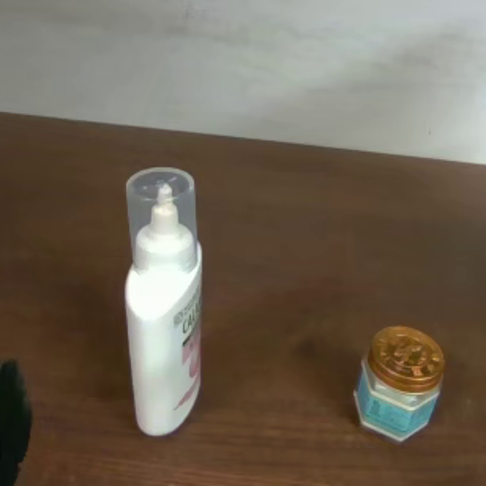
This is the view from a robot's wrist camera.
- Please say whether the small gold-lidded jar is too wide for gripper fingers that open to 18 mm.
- Yes.
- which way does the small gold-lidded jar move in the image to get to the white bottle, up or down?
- Up.
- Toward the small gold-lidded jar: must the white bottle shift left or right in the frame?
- Right.
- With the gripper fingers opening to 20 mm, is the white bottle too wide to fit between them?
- Yes.
